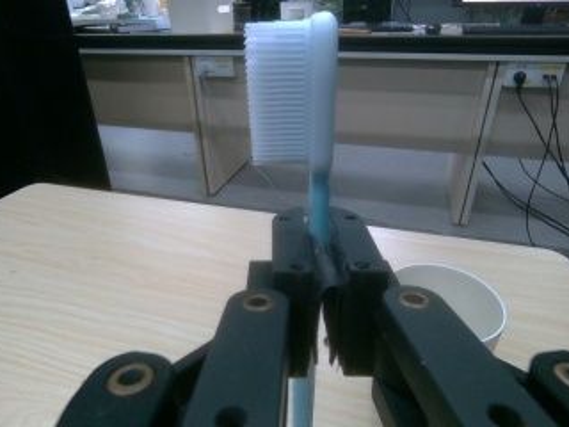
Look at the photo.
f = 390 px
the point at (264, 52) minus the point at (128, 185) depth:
-1966mm
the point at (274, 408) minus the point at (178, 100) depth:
-1667mm
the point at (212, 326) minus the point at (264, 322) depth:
300mm
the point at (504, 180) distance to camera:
1938mm
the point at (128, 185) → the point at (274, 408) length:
2169mm
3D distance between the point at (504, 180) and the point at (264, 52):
2164mm
